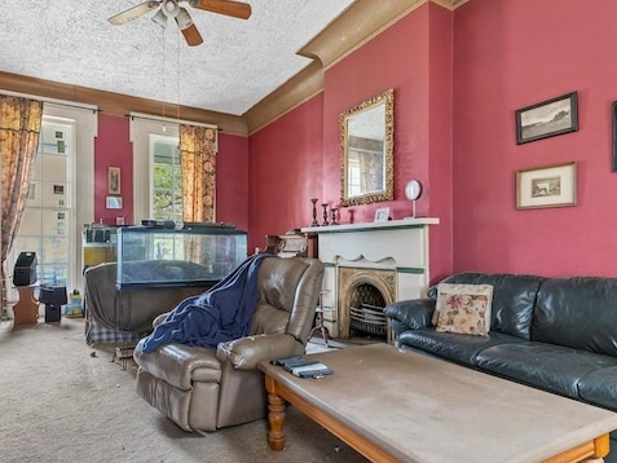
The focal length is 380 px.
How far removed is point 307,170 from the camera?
18.0 feet

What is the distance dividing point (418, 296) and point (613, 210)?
56.3 inches

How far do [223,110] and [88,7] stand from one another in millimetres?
2999

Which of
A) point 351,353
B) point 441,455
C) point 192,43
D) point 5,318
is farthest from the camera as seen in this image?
point 5,318

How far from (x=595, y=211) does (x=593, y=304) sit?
0.70 metres

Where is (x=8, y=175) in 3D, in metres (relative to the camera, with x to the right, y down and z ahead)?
(-4.02, -0.75, 4.73)

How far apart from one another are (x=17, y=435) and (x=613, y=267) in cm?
371

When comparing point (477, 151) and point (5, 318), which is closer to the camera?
point (477, 151)

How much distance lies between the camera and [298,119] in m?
5.70

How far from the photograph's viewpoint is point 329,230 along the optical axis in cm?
435

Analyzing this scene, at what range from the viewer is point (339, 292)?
4265 mm

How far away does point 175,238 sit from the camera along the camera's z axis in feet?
10.8

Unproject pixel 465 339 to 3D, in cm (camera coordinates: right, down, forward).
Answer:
(99, 70, 255)

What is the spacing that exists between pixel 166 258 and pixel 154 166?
329 centimetres

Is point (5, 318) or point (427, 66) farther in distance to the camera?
point (5, 318)

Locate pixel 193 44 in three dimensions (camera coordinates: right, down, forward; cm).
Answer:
(-104, -166, 337)

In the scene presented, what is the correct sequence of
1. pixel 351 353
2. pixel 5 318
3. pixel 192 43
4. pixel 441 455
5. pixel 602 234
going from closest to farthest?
pixel 441 455 → pixel 351 353 → pixel 602 234 → pixel 192 43 → pixel 5 318

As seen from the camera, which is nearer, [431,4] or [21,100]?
[431,4]

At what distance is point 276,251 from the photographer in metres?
5.08

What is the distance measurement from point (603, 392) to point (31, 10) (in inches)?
206

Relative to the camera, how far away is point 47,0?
135 inches

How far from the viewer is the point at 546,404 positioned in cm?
145

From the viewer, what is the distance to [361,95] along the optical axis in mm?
4211
